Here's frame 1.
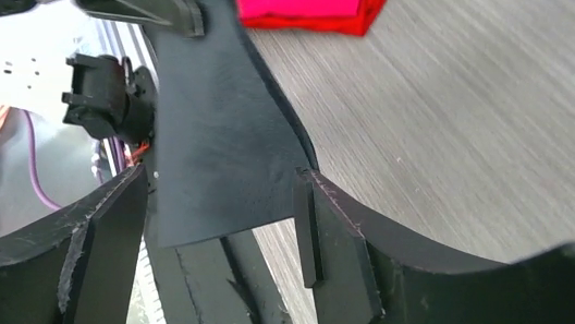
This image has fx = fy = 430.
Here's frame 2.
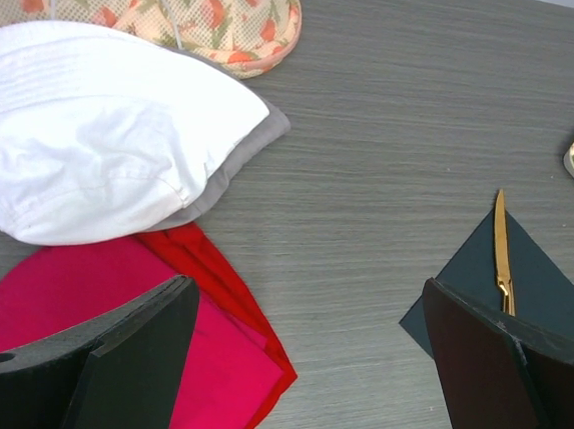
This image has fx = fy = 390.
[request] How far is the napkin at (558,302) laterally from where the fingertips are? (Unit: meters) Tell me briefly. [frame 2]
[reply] 0.294 m right, approximately.
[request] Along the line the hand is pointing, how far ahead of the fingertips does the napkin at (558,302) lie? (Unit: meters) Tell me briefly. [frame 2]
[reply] 0.157 m or so.
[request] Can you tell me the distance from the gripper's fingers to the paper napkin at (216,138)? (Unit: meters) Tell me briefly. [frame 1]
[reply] About 0.025 m.
